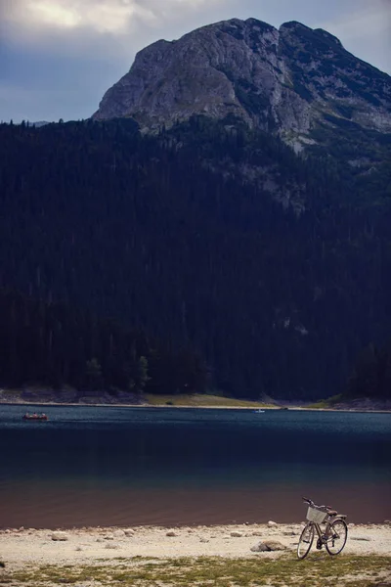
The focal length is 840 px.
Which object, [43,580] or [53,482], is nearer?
[43,580]

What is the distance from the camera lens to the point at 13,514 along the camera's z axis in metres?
56.5

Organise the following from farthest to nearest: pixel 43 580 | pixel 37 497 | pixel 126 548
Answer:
pixel 37 497, pixel 126 548, pixel 43 580

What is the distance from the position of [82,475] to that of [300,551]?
42.3 m

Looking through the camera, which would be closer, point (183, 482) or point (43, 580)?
point (43, 580)

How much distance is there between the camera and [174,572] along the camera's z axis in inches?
1379

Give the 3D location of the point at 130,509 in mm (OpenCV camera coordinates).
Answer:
(-4704, 15599, 60500)

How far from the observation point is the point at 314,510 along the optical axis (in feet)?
127

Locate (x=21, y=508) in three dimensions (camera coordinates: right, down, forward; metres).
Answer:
(-12.23, 15.12, 58.91)

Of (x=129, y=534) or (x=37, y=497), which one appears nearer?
(x=129, y=534)

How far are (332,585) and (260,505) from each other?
33.0 m

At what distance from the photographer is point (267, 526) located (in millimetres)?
53656

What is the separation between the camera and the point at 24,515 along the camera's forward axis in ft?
184

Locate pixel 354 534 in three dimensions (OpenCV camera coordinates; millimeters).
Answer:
(9370, 14213, 49312)

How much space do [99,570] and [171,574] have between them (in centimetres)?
327

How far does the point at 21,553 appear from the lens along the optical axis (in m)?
40.8

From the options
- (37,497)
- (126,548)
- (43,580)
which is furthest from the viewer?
(37,497)

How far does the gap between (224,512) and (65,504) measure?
11672mm

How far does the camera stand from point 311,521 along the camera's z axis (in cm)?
3897

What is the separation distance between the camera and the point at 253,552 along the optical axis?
41.4 metres

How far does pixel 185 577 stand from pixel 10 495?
111ft

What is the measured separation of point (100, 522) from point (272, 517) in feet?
40.9

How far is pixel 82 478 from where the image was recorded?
75.4 m
